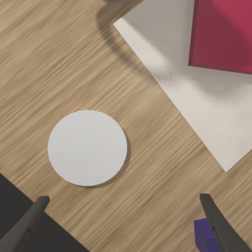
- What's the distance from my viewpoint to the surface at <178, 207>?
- approx. 23cm
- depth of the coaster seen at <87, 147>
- approx. 21cm
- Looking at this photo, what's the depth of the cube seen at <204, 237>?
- approx. 20cm
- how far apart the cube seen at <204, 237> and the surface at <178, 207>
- approx. 4cm
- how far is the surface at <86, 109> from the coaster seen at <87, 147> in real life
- approx. 4cm
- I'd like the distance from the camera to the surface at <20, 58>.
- approx. 20cm
